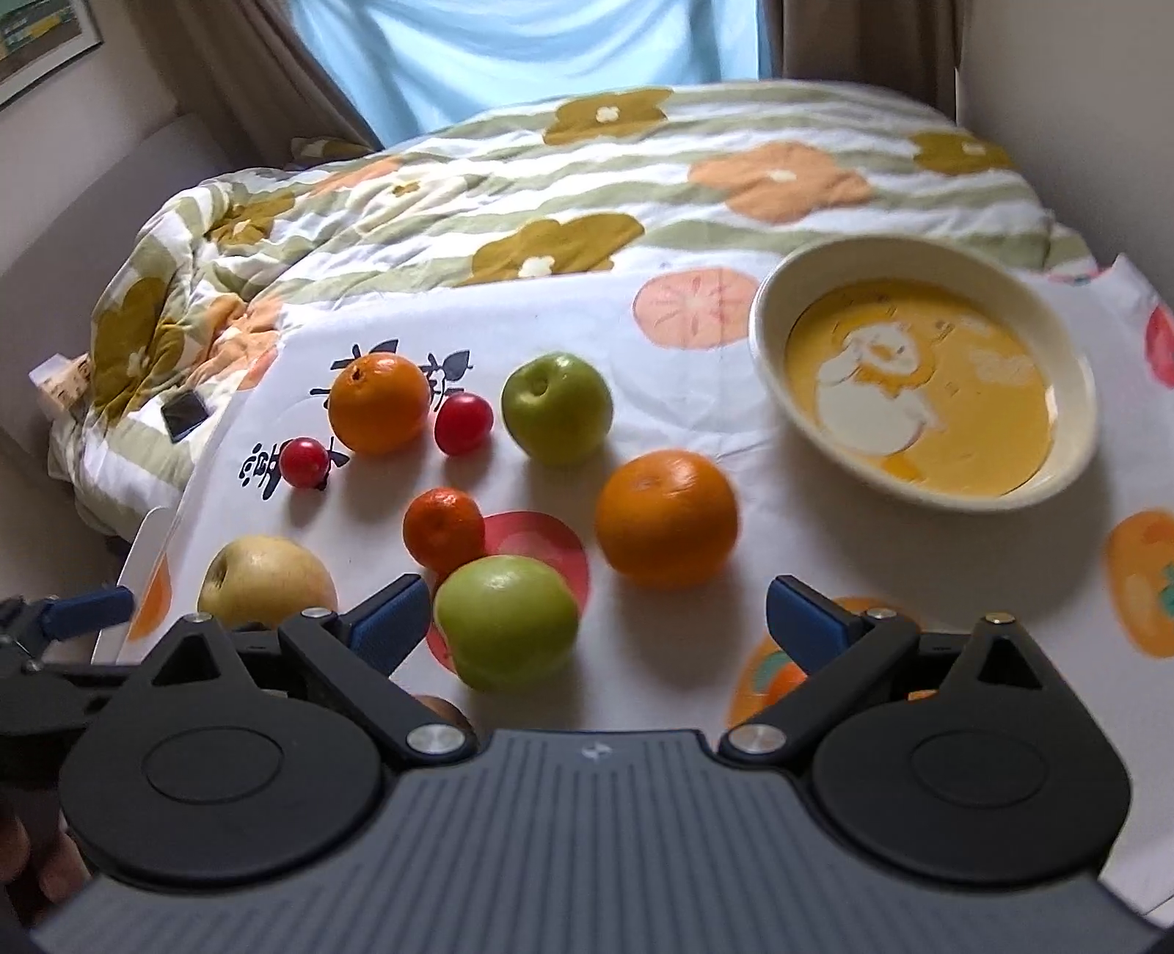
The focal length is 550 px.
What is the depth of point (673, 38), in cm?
117.7
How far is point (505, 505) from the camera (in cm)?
26.9
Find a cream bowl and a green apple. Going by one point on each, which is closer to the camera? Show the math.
Cream bowl: at (817, 269), depth ≈ 29.4 cm
Green apple: at (556, 402), depth ≈ 24.4 cm
Compare the depths: 24.4 < 29.4
Closer to the camera: green apple
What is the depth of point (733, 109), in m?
0.916
